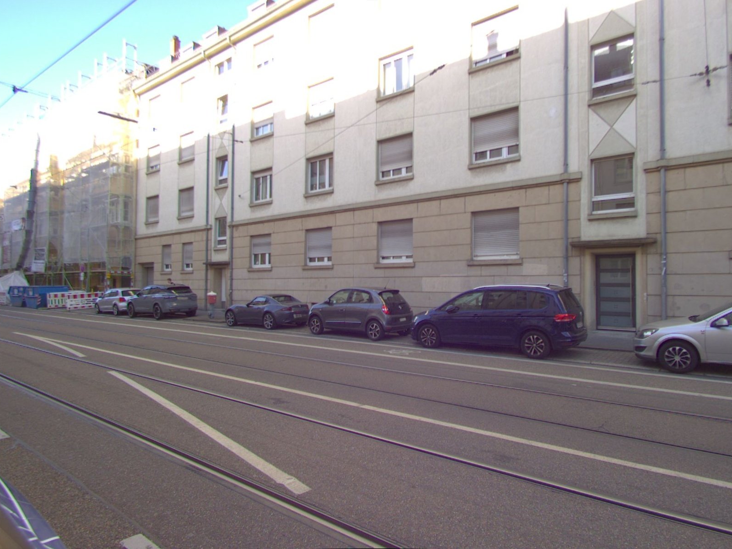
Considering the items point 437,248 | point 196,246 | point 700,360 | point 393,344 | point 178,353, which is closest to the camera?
point 700,360

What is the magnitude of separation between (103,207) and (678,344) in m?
32.5

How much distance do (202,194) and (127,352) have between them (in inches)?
698

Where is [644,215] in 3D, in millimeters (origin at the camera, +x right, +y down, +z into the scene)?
(7623, -1561, 12335)

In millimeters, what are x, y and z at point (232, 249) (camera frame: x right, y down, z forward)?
(-7064, -1282, 24318)

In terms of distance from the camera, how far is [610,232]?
12.9 meters

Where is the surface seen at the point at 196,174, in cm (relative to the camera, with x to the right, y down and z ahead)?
(-997, -570, 2698)

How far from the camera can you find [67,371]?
7877 mm

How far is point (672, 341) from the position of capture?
347 inches

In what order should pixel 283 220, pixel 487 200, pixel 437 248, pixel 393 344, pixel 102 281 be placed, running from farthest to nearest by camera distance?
pixel 102 281, pixel 283 220, pixel 437 248, pixel 487 200, pixel 393 344

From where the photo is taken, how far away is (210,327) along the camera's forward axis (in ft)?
60.5

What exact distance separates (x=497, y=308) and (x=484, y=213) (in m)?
5.51

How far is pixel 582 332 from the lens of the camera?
1031cm

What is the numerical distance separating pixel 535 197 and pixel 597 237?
2209 millimetres

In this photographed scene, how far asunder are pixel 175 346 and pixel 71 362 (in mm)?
2720

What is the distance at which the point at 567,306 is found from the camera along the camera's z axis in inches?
395

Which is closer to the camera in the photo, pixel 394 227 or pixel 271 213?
pixel 394 227

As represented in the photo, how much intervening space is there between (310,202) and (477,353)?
1203 cm

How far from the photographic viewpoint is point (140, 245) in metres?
31.1

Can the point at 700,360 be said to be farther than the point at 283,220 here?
No

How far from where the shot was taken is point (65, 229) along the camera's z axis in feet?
114

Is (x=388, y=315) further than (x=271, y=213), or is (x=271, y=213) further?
(x=271, y=213)

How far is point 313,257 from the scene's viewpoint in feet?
68.0
